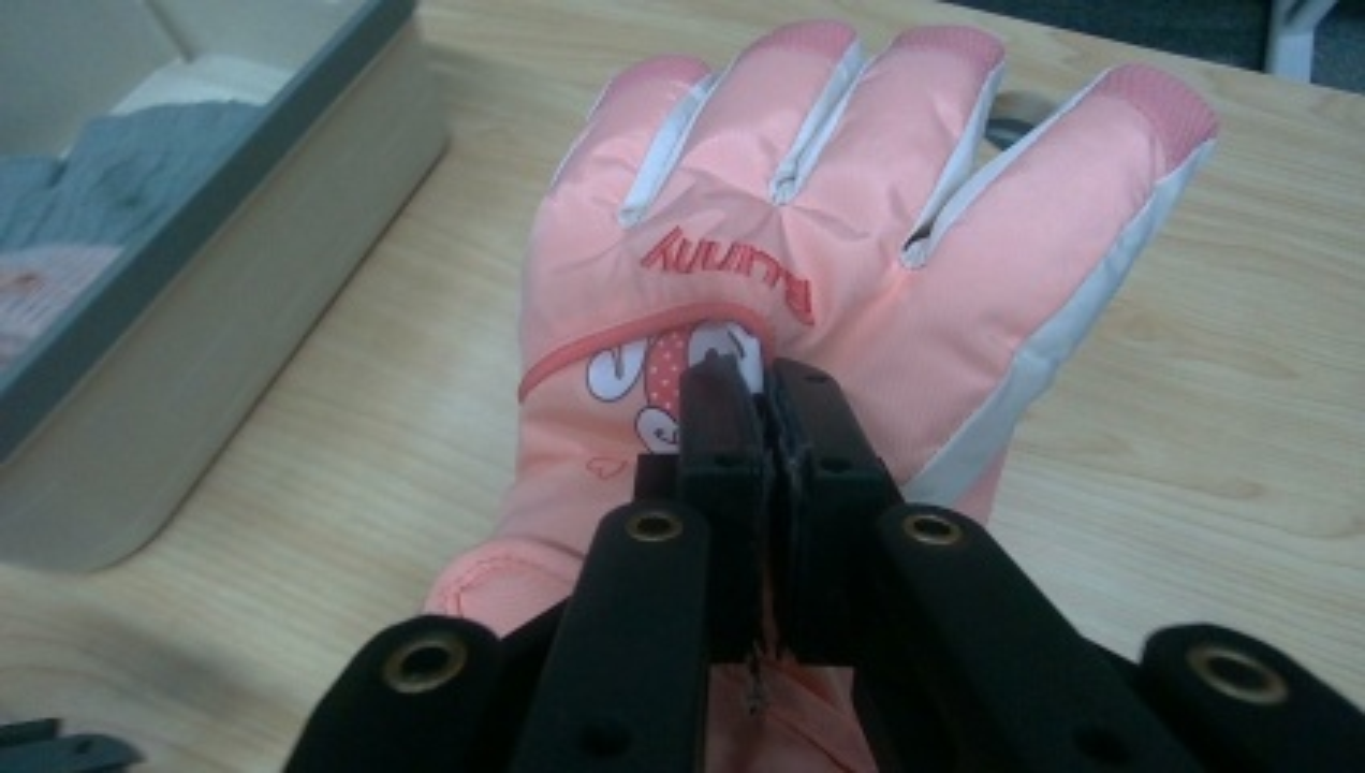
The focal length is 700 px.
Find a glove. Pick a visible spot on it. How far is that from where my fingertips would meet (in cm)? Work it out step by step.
Where the fingertips would meet: pixel (736, 426), depth ≈ 11.2 cm
Glove: pixel (774, 220), depth ≈ 12.8 cm
Ahead = object depth - fingertip depth = 12.8 - 11.2 = 1.6 cm
Right of the fingertips ≈ 0.8 cm
Down from the fingertips ≈ -3.7 cm
Distance = √(ahead² + right² + down²) = √(1.6² + 0.8² + (-3.7)²) = 4.1 cm
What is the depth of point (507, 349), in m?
0.287
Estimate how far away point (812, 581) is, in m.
0.079
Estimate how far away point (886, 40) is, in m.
0.382
